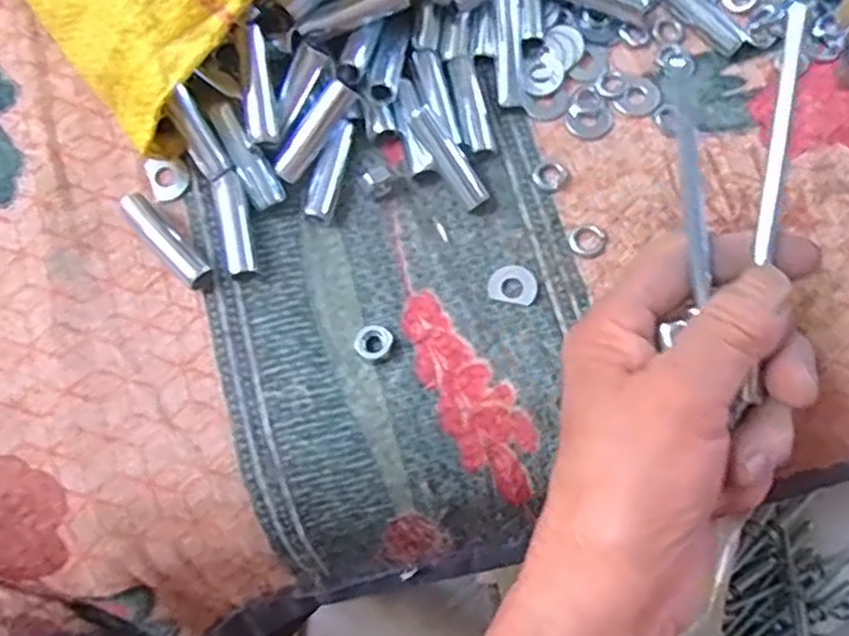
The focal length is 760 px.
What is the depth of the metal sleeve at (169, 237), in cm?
28.6
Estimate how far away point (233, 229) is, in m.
0.283
